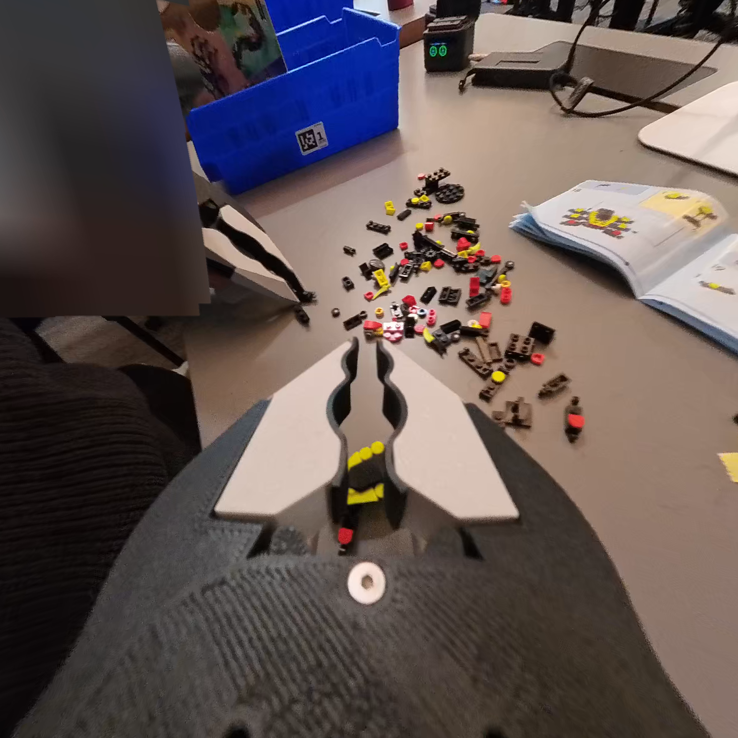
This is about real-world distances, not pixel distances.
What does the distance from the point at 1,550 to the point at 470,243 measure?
1.200ft

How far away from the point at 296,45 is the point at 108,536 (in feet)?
2.264

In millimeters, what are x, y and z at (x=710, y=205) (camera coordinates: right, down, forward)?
(268, -129, 243)

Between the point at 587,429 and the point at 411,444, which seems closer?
the point at 411,444

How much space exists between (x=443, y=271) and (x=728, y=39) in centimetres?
246.9

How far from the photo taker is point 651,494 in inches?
6.67

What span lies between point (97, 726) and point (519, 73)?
2.164 feet

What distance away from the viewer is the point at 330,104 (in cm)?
40.4

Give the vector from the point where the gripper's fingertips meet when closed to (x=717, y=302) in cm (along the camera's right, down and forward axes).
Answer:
(23.8, -3.1, 5.8)

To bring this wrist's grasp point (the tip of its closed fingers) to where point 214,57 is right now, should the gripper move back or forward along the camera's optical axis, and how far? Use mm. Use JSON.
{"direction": "forward", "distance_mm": 245}

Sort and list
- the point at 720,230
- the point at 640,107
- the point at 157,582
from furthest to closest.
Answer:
the point at 640,107, the point at 720,230, the point at 157,582

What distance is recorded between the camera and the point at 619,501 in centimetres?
17.0

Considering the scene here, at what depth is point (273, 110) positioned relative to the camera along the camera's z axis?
386 mm

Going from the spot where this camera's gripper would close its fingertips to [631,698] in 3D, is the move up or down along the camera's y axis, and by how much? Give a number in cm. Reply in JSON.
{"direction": "down", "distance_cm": 5.6}

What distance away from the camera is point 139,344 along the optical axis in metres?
1.418

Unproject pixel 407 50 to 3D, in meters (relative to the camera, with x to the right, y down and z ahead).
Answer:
(0.078, -0.650, 0.632)

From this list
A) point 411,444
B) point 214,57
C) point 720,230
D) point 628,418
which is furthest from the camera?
point 214,57

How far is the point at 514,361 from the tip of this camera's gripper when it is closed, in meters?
0.128

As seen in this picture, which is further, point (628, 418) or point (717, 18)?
point (717, 18)

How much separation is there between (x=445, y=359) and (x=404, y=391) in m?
0.149

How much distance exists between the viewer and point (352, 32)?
0.485 m

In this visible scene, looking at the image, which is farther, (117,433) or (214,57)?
(214,57)

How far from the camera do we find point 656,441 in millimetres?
182

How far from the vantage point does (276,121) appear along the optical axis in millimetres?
396

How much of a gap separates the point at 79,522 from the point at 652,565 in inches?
11.63

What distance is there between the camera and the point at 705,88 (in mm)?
358

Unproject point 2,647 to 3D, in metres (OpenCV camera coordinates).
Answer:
(-0.151, 0.115, 0.128)
